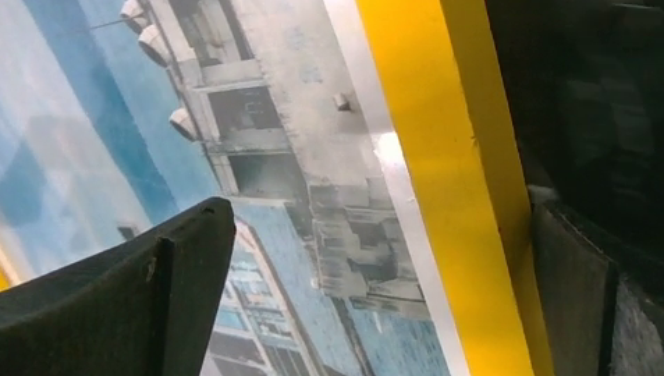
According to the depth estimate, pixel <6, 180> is 0.327 m from the camera.
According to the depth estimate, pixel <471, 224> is 0.138 m from the camera.
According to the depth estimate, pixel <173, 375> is 0.120 m from the camera.
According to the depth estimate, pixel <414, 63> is 0.124 m from the camera.
